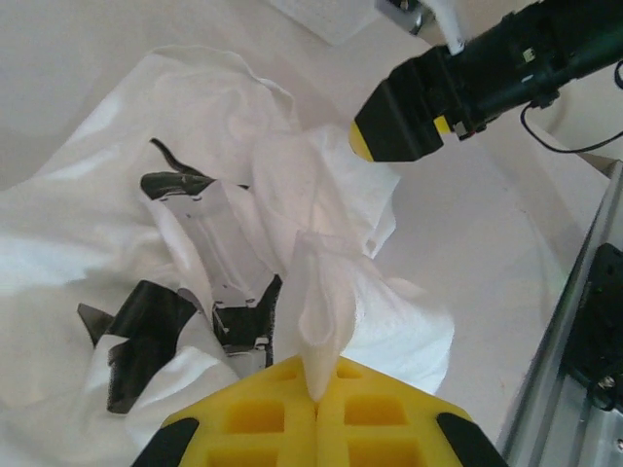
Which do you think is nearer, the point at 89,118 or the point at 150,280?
the point at 150,280

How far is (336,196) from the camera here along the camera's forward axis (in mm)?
340

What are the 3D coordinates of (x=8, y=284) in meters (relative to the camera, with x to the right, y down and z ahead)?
(-0.189, 0.032, 0.235)

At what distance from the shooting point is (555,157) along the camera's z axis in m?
0.540

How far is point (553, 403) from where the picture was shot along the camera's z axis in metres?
0.330

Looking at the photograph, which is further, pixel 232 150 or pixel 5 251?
pixel 232 150

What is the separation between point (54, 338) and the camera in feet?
0.782

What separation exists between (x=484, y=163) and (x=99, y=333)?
0.453m

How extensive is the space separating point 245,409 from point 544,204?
0.509 m

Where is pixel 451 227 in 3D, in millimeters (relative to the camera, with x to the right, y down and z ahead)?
(148, -6, 408)

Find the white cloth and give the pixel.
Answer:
[321, 292]

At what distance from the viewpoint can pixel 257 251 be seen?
11.02 inches

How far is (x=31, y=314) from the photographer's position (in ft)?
0.781

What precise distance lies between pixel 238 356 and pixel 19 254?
0.498 ft

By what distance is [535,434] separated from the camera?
310 mm

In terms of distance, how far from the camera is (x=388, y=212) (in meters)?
0.363

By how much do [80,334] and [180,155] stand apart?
178mm

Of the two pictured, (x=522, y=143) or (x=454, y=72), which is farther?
(x=522, y=143)
